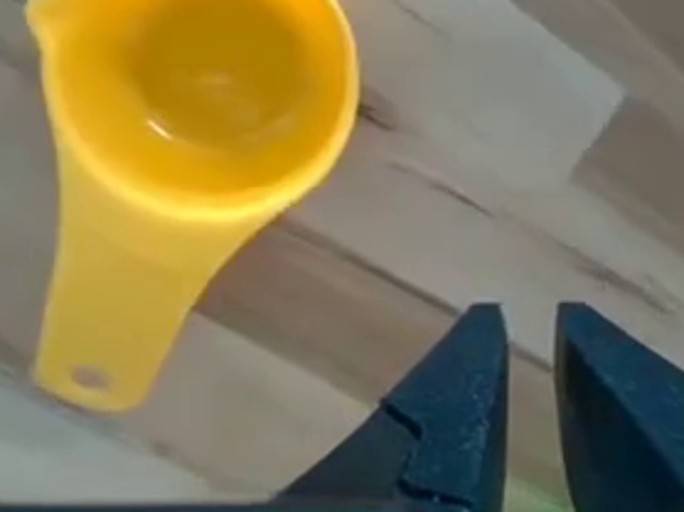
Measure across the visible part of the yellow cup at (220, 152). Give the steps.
Physical size ≈ 6.6 cm
Edge pixels: (58, 156), (338, 150)
Size in the image = √((338 - 58)² + (156 - 150)²) = 280 px
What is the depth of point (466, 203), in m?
0.254
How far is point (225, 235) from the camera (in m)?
0.200
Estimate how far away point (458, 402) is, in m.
0.074
